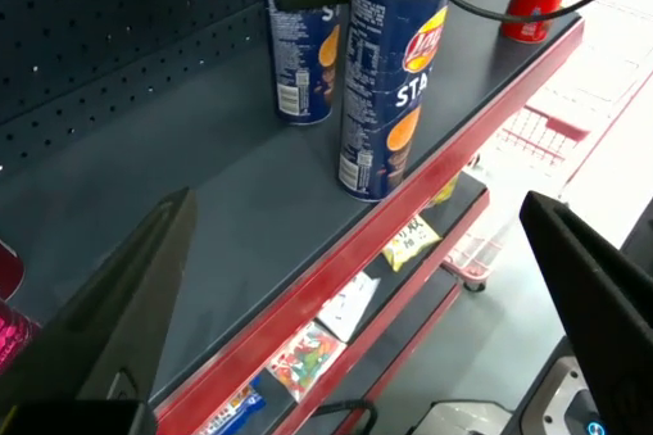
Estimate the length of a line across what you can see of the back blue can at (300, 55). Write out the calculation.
Real span ≈ 6.9 cm
Edges: (271, 55), (338, 55)
Span in the image = 338 - 271 = 67 px
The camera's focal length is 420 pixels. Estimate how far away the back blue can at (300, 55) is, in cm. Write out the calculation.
Depth = focal length * real span / span in the image = 420 * 6.9 / 67 = 43.3 cm
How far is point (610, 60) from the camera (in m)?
1.035
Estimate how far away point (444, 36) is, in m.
0.586
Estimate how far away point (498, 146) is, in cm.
95.0
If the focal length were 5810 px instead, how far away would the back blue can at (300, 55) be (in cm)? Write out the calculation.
Depth = focal length * real span / span in the image = 5810 * 6.9 / 67 = 598.3 cm
